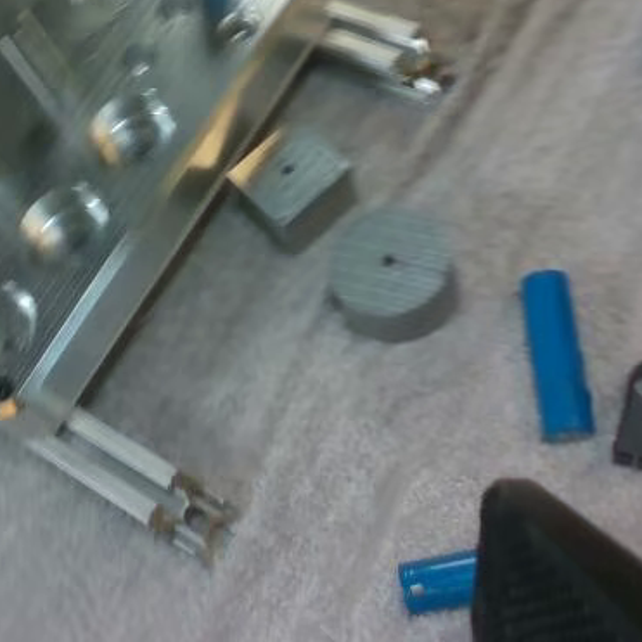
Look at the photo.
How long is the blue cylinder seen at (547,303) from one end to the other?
6.7 cm
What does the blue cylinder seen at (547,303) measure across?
1.7 cm
